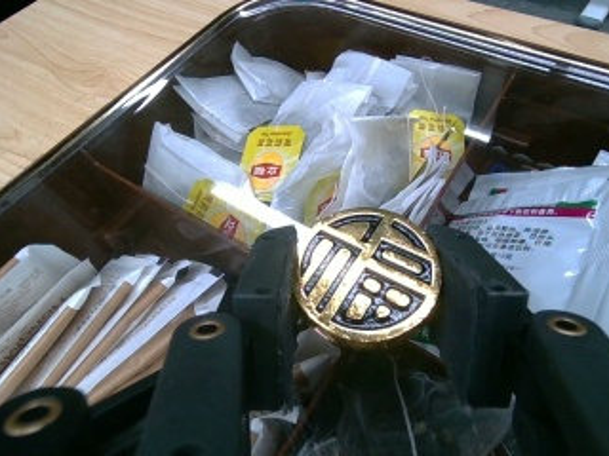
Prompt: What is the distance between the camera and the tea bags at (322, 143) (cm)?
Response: Approximately 14.9 centimeters

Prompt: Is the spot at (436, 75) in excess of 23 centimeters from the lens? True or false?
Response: False

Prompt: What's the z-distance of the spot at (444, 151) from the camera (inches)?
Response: Approximately 5.8 inches

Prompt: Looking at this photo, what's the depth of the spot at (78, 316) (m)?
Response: Approximately 0.145 meters

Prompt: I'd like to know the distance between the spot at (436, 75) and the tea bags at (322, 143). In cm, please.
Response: Approximately 6.8 centimeters

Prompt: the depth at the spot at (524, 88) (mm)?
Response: Approximately 165 millimeters

